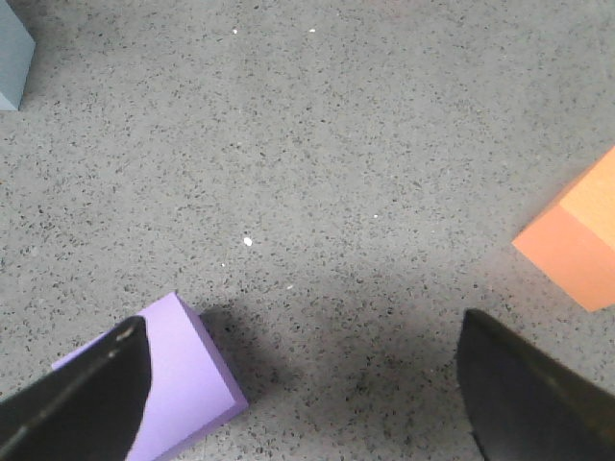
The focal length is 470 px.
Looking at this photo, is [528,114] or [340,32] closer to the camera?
[528,114]

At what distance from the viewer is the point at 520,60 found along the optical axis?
0.35 m

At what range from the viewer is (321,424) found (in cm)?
25.9

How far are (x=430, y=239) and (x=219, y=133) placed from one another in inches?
6.21

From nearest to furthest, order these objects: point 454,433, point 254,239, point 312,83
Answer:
point 454,433 → point 254,239 → point 312,83

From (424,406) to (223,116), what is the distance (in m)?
0.23

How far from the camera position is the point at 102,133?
12.79 inches

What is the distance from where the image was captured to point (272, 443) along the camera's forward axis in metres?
0.26

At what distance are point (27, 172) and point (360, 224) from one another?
0.22 m

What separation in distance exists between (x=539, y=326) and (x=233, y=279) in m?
0.18

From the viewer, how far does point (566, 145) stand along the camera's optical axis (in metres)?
0.33

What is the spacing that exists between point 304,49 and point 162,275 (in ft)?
0.64

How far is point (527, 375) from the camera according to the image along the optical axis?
87 millimetres

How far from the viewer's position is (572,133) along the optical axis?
331 mm

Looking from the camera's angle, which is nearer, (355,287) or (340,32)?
(355,287)

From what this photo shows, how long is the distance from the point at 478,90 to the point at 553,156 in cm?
6.9

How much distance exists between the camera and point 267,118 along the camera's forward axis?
331mm

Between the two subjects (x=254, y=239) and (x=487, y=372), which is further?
(x=254, y=239)

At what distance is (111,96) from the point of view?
33.6cm

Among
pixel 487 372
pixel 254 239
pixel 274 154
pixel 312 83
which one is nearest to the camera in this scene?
pixel 487 372

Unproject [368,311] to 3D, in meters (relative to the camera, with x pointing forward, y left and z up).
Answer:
(0.282, -0.038, -0.055)

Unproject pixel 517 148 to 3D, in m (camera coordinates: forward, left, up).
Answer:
(0.326, -0.146, 0.049)

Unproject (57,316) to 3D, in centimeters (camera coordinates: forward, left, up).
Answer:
(27.8, 14.4, -5.7)
